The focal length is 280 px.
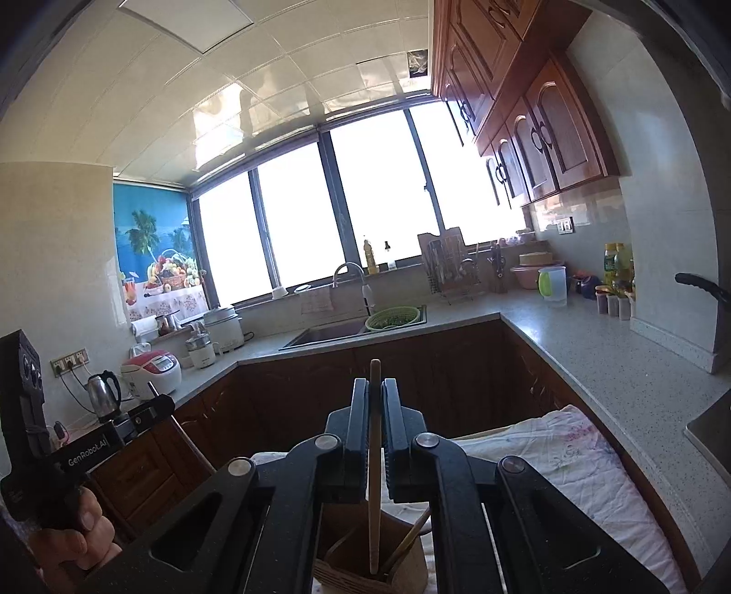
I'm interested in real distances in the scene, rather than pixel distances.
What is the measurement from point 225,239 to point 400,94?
1.84m

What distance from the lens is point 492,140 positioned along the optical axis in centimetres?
124.7

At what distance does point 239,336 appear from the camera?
183.4cm

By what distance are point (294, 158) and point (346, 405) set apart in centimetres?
183.6

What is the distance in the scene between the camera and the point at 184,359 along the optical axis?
5.066 feet

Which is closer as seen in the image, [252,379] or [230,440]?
[230,440]

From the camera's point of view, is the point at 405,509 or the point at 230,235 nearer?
the point at 405,509

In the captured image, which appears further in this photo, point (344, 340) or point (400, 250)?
point (400, 250)

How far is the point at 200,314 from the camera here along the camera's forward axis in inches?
81.32

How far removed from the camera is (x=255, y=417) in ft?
4.97

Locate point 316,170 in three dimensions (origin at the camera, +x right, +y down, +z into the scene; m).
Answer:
(-0.413, -1.083, 1.909)

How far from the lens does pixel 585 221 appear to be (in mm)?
1013

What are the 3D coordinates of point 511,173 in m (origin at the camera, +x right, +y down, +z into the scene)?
(0.728, -0.728, 1.198)

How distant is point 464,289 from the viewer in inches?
61.29

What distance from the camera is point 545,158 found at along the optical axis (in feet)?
2.52

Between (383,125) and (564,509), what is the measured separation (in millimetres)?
2236

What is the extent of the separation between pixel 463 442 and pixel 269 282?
1978 mm

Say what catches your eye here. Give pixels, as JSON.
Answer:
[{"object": "holder", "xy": [366, 574]}, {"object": "wooden stick", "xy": [375, 480]}]
